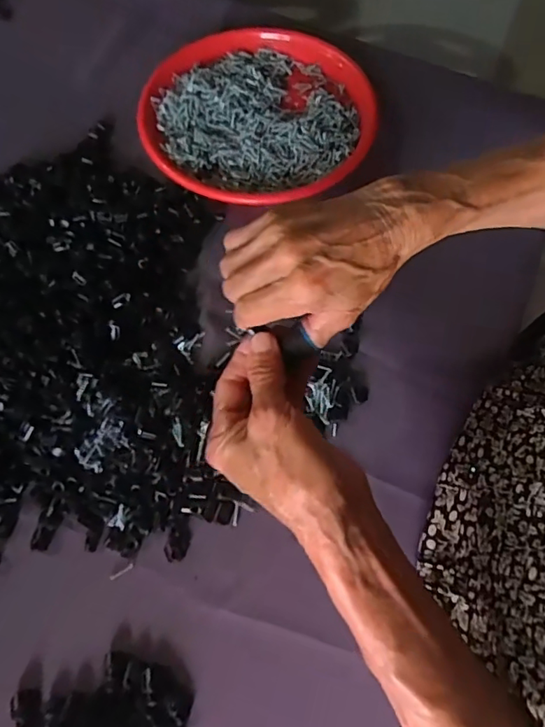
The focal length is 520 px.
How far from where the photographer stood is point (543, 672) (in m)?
0.27

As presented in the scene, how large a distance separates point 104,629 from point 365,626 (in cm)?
20.3

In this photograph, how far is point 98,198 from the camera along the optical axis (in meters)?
0.48

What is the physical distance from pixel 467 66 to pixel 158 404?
54.01 inches

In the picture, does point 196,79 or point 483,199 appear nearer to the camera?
point 483,199

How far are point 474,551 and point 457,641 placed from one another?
82mm

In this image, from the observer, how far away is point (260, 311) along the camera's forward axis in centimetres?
29.5

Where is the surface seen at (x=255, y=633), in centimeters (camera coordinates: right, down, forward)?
(-0.9, 17.8, 37.9)

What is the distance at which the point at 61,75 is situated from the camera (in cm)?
56.6

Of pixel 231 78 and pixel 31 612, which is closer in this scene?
pixel 31 612

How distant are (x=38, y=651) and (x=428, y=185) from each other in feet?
1.29

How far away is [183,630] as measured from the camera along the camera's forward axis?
38.4 centimetres

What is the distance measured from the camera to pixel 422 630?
0.884 feet

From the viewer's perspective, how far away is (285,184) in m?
0.49

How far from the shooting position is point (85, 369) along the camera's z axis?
16.34 inches

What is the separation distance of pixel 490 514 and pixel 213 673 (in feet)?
0.69

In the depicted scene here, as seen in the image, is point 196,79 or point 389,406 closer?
point 389,406

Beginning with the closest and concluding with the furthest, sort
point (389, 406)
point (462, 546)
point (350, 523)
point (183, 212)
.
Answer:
point (350, 523), point (462, 546), point (389, 406), point (183, 212)

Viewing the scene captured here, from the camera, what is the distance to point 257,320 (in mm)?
300

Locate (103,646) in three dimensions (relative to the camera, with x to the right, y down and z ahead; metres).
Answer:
(-0.109, 0.182, 0.381)

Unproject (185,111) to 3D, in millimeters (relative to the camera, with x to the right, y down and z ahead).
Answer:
(-90, -261, 519)

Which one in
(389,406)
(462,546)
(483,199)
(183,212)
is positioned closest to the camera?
(483,199)

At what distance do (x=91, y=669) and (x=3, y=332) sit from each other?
0.789ft
